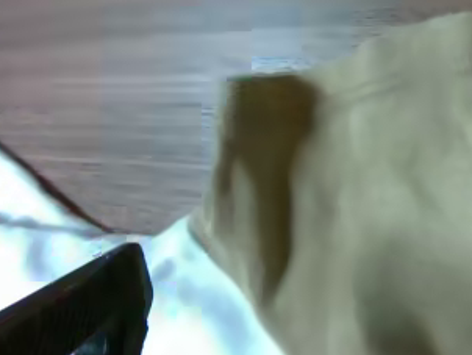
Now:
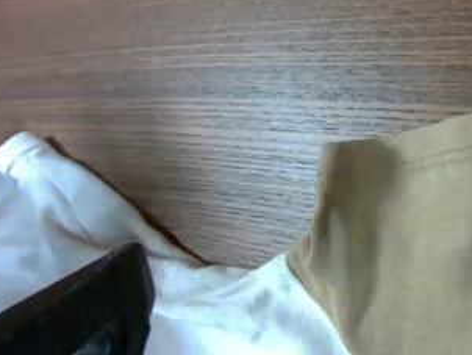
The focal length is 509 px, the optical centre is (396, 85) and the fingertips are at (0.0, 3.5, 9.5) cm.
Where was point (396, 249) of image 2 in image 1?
[316, 205]
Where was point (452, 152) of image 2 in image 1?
[376, 82]
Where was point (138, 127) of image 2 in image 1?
[33, 80]
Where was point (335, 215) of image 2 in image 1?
[238, 166]
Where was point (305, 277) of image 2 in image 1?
[209, 242]
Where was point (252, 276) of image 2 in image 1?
[152, 243]
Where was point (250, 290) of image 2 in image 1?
[151, 259]
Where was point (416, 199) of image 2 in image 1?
[338, 142]
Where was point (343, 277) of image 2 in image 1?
[252, 241]
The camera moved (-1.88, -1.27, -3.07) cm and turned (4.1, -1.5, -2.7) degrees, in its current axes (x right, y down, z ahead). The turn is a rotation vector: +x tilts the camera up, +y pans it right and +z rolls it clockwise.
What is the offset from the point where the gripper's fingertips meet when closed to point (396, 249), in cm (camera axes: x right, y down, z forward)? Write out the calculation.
Match in image 1: (316, 205)
Lens distortion: small
With the camera's turn undone = (316, 205) rotated by (-4.1, 1.5, 2.7) degrees = (322, 240)
Parallax in x = 322 − 396 = -74 px
Pixels from centre = 322 − 396 = -74 px
Depth = (focal length × move right − pixels from centre × move ahead) / parallax = (509 × (-1.88) − (-74) × (-3.07)) / (-74) = (-956.92 − 227.18) / (-74) = -1184.1 / (-74) = 16.0 cm
Right of the camera = (x − centre x) × depth / focal length = (396 − 396) × 16.0 / 509 = 0.0 cm
Down from the camera = (y − centre y) × depth / focal length = (249 − 85) × 16.0 / 509 = 5.2 cm
From the fingertips = (right, down, depth) − fingertips = (0.0, 5.2, 16.0) − (0.0, 3.5, 9.5) = (0.0, 1.7, 6.5) cm
Would the fingertips close on that exact spot? no
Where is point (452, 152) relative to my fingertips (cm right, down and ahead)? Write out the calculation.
Match in image 1: (376, 82)
Lens distortion: small
With the camera's turn undone = (376, 82) rotated by (-4.1, 1.5, 2.7) degrees = (389, 118)
Parallax in x = 389 − 452 = -63 px
Pixels from centre = 389 − 396 = -7 px
Depth = (focal length × move right − pixels from centre × move ahead) / parallax = (509 × (-1.88) − (-7) × (-3.07)) / (-63) = (-956.92 − 21.49) / (-63) = -978.41 / (-63) = 15.5 cm
Right of the camera = (x − centre x) × depth / focal length = (452 − 396) × 15.5 / 509 = 1.7 cm
Down from the camera = (y − centre y) × depth / focal length = (152 − 85) × 15.5 / 509 = 2.0 cm
From the fingertips = (right, down, depth) − fingertips = (1.7, 2.0, 15.5) − (0.0, 3.5, 9.5) = (1.7, -1.5, 6.0) cm
Would the fingertips close on that exact spot? no
